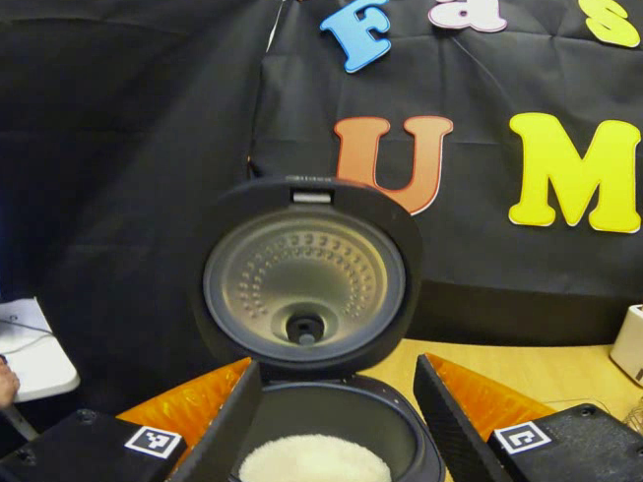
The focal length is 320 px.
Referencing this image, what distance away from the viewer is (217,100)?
82.0cm

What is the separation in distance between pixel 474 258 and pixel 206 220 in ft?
1.951

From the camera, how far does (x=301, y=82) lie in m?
0.864

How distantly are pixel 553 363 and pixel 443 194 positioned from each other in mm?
520

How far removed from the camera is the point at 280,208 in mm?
246

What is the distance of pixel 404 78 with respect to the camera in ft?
2.321

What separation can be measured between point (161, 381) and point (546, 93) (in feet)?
4.522

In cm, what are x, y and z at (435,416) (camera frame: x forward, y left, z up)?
(10.2, -4.4, -8.1)

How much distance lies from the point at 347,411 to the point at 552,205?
600 millimetres

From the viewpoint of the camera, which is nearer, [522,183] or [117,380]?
[522,183]

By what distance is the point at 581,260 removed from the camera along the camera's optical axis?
50.6cm

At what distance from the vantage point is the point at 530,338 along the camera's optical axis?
23.88 inches

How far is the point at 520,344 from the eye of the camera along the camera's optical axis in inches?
24.49

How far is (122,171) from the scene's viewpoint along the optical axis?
69.6cm

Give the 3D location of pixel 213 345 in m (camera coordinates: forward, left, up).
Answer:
(0.300, 0.115, -0.125)

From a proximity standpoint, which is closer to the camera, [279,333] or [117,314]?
[279,333]

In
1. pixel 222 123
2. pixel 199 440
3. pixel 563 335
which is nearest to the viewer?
pixel 199 440

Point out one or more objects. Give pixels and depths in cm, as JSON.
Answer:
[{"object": "dull metal inner lid", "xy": [301, 288], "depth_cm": 30.0}]
